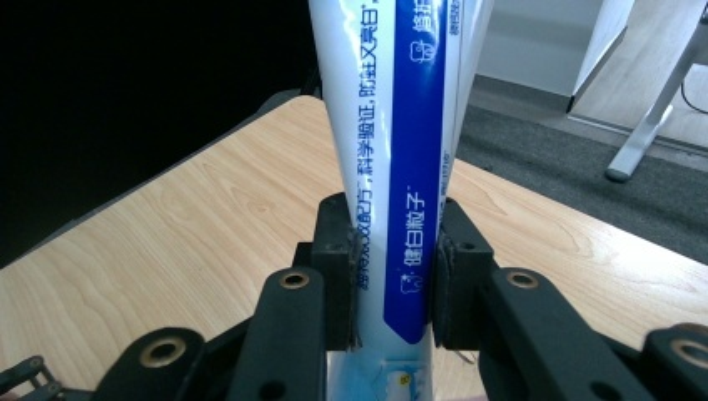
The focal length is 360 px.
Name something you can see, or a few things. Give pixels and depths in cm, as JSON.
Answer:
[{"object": "tube", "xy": [399, 167], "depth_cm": 7.6}]

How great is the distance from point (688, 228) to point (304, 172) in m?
1.158

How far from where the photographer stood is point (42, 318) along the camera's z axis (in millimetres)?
350

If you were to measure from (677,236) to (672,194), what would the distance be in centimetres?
17.0

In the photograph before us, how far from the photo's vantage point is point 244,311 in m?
0.328

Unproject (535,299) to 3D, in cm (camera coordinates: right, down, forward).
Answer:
(3.2, 1.8, 6.3)

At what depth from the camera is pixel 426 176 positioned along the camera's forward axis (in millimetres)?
77

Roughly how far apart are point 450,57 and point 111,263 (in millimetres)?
432

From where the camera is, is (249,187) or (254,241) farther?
(249,187)

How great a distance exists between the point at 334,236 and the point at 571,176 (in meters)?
1.341

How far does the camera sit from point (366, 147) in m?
0.077

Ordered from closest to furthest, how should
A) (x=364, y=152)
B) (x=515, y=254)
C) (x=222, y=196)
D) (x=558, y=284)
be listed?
(x=364, y=152) → (x=558, y=284) → (x=515, y=254) → (x=222, y=196)

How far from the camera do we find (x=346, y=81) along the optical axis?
75 mm

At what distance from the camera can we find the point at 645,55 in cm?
163.2

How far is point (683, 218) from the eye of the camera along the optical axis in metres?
1.039

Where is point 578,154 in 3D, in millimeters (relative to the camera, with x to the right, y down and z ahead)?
(792, -160, 1268)

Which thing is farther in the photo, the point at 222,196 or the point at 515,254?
the point at 222,196

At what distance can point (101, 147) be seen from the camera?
657mm
